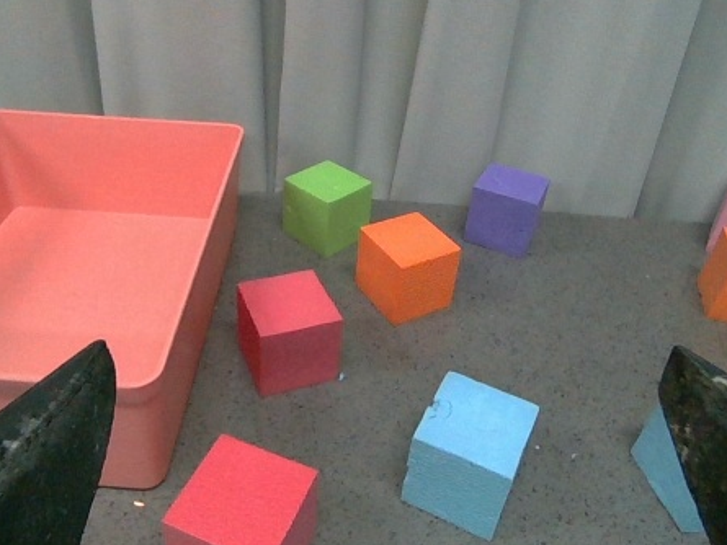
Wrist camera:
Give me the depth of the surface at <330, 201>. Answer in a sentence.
The scene depth at the surface at <330, 201> is 58.1cm.
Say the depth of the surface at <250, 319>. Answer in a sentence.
The camera sees the surface at <250, 319> at a depth of 44.3cm.
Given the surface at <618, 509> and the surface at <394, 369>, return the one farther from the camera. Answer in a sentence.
Looking at the surface at <618, 509> and the surface at <394, 369>, the one further back is the surface at <394, 369>.
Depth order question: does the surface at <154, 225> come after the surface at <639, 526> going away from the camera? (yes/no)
yes
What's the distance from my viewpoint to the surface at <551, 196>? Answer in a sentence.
Looking through the camera, the surface at <551, 196> is about 71.4cm away.
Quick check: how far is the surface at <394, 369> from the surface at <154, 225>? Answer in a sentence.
Measured in 3D, the distance from the surface at <394, 369> to the surface at <154, 225> is 28.8cm.
